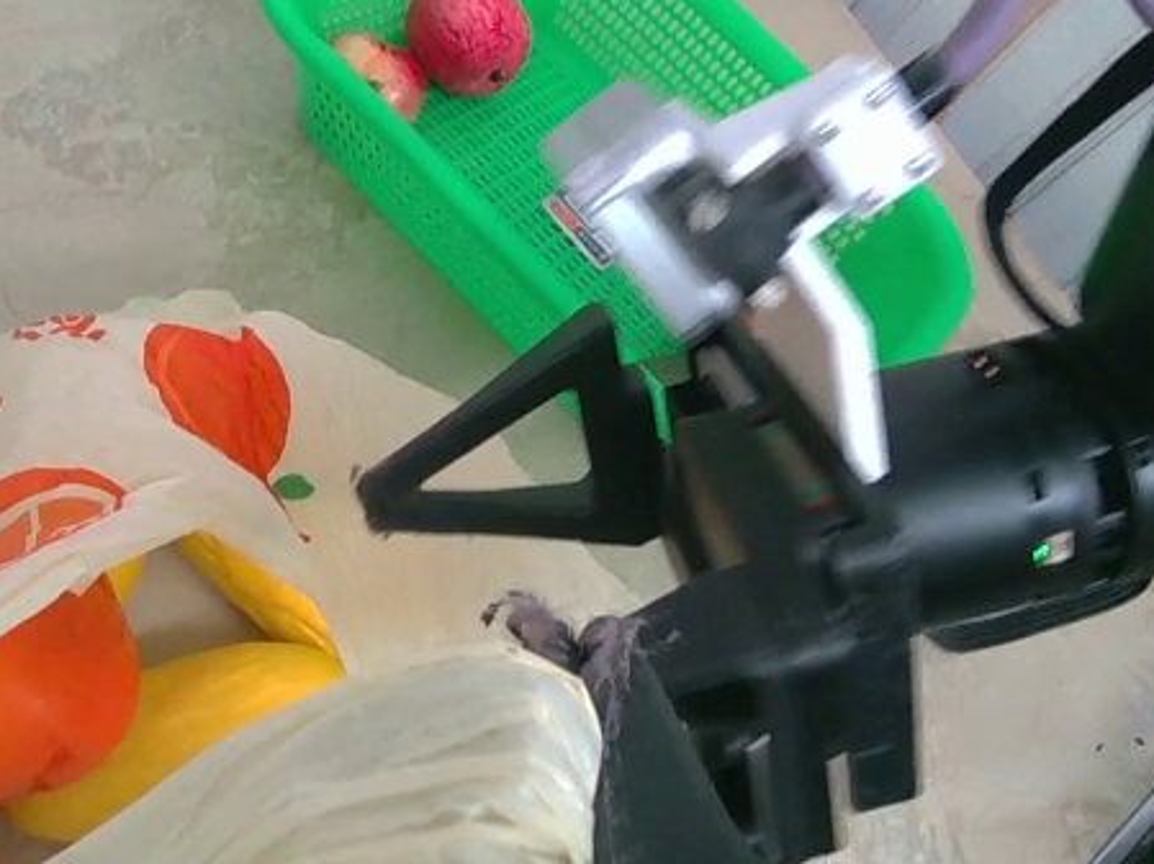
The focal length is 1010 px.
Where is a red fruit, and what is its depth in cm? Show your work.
Location: (466, 21)
Edges: (409, 33), (530, 33)
Apparent size = 530 − 409 = 121 px
True size ≈ 6.9 cm
Distance = focal length × true size / apparent size = 1010 × 6.9 / 121 = 57.6 cm
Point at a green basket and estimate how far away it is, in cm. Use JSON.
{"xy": [620, 6], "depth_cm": 62.8}
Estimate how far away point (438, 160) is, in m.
0.445
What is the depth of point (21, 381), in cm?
26.2
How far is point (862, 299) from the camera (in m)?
0.599
